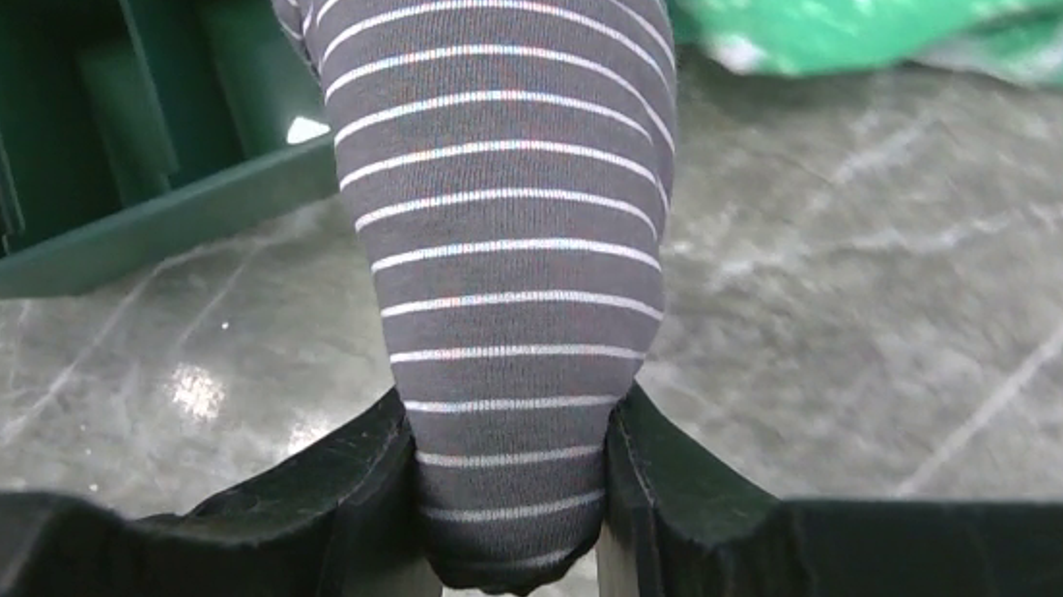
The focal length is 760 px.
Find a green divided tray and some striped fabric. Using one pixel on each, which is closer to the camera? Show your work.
Green divided tray: at (113, 82), depth ≈ 33.9 cm
Striped fabric: at (482, 33), depth ≈ 9.6 cm
Comparison: 9.6 < 33.9
Closer: striped fabric
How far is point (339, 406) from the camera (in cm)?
32.1
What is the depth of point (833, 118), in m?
0.316
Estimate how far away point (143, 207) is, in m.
0.246
